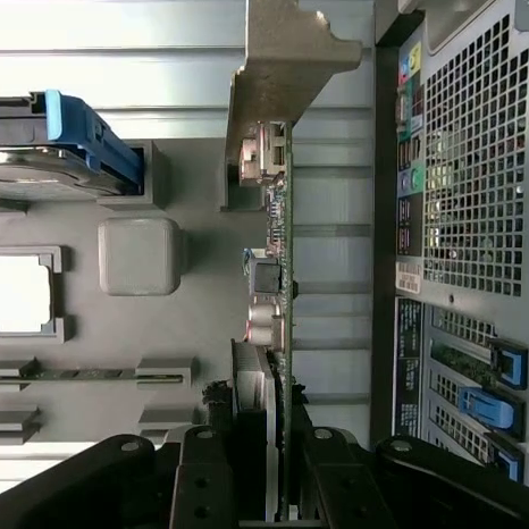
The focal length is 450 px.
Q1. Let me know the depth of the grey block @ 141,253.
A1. It's about 164 millimeters away.

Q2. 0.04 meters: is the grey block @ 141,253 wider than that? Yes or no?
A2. No.

